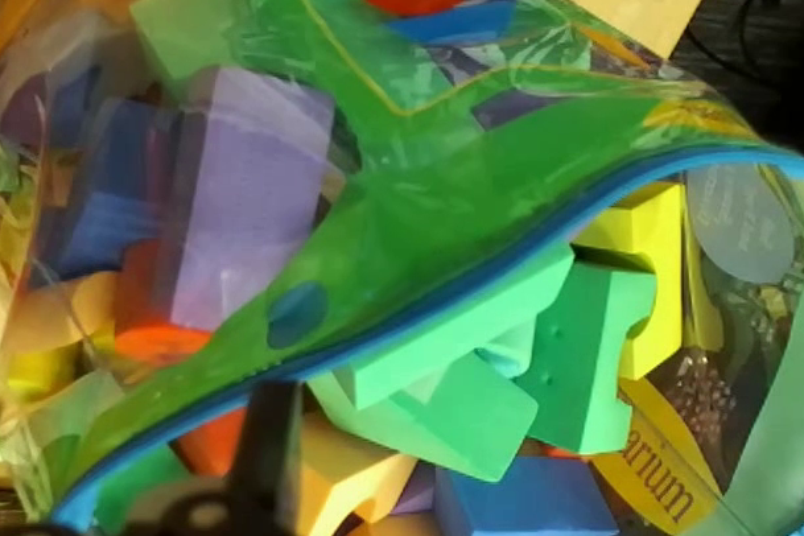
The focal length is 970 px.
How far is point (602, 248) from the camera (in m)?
0.415
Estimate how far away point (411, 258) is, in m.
0.219
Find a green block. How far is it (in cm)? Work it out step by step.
Position in the image: (603, 302)
Edge pixels: (564, 447), (598, 266)
Size in the image = √((598 - 564)² + (447 - 266)²) = 184 px
True size ≈ 7.8 cm
Distance = focal length × true size / size in the image = 970 × 7.8 / 184 = 41.1 cm
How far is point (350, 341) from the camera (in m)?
0.207
